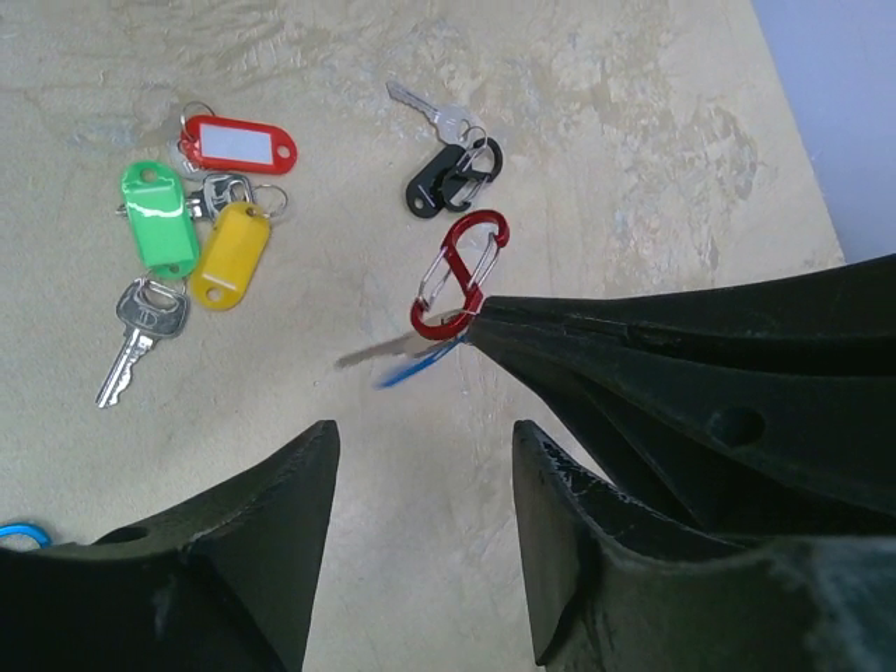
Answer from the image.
Question: In a left-to-right scan of the image, is the silver key located at (150,322) met after or before the midpoint?
1: before
2: after
Answer: 1

Question: After a vertical flip (top swapped with bottom), which half of the image would the green tag located at (160,220) be in, left or right?
1: left
2: right
Answer: 1

